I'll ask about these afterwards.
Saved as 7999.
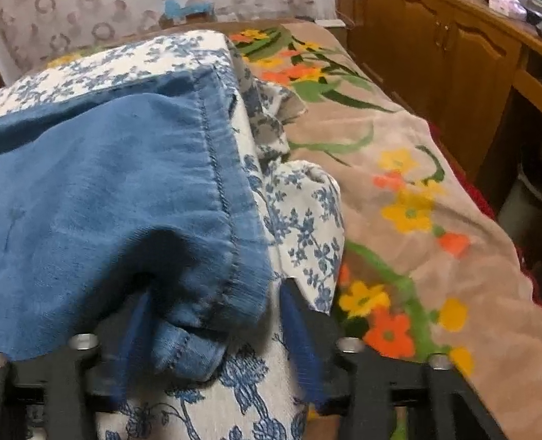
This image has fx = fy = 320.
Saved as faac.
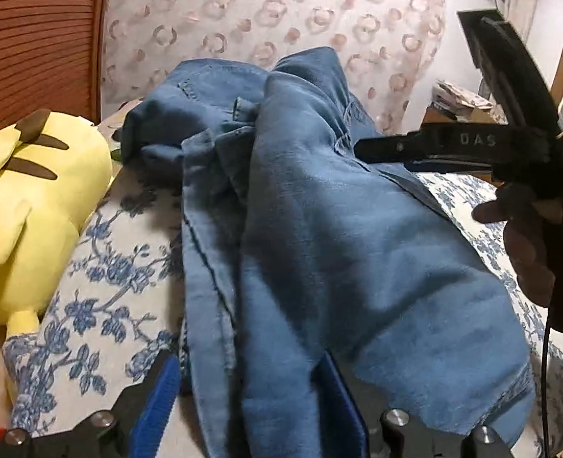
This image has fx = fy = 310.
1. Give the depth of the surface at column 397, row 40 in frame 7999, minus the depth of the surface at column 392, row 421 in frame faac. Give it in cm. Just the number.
121.7
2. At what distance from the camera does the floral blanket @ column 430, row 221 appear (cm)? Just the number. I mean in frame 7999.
46.4
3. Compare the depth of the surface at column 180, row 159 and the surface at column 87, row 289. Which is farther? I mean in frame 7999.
surface at column 180, row 159
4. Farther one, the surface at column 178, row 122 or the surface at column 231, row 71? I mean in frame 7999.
surface at column 231, row 71
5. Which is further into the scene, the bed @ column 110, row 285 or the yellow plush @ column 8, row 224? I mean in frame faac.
yellow plush
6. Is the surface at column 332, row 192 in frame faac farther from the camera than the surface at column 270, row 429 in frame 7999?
Yes.
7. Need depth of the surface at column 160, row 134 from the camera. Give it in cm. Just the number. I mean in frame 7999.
18.3
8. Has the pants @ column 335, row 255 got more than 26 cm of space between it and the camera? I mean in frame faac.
No.
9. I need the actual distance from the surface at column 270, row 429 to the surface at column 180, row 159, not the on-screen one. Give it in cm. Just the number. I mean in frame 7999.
14.5
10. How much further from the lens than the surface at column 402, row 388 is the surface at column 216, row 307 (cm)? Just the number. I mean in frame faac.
4.2
